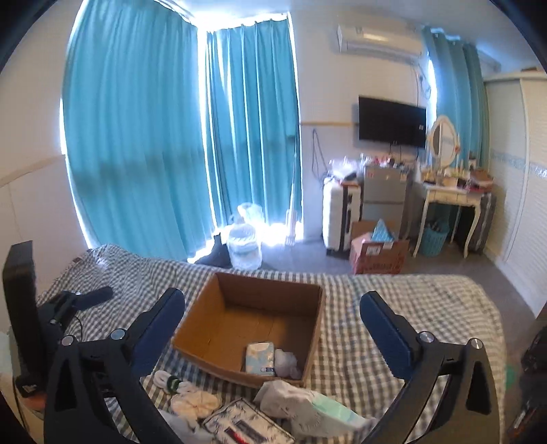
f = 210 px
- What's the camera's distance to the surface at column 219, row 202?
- About 2.22 metres
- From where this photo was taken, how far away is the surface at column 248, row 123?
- About 1.89 metres
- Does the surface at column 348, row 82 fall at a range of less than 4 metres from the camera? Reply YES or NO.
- YES
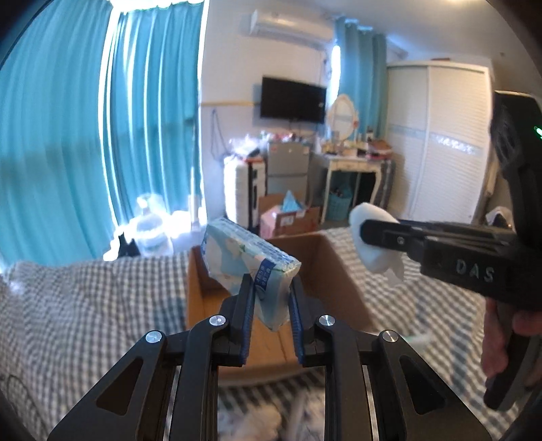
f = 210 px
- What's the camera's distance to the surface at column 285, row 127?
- About 1.88 metres
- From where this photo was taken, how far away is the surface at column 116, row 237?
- About 1.53 metres
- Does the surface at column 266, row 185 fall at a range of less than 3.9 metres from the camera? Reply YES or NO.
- YES
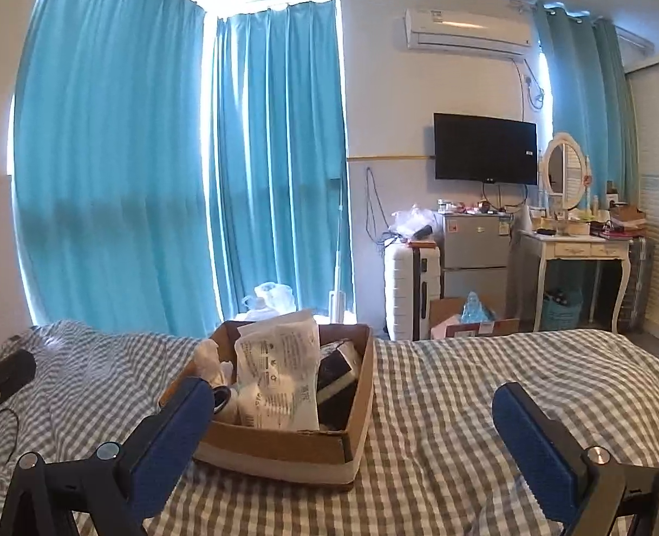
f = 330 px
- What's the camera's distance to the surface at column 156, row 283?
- About 1.52 metres
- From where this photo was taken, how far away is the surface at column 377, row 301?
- About 2.20 metres
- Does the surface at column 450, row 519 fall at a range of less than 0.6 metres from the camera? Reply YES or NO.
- YES
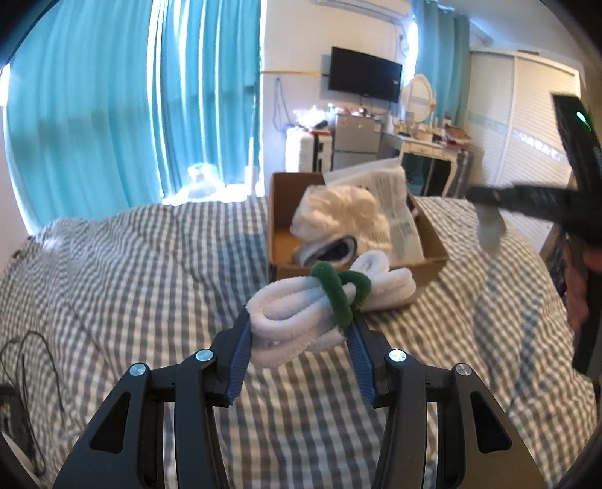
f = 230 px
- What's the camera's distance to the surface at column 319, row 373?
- About 0.23 metres
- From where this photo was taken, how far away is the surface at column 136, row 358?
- About 0.19 metres
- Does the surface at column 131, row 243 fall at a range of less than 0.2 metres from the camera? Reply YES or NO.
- NO
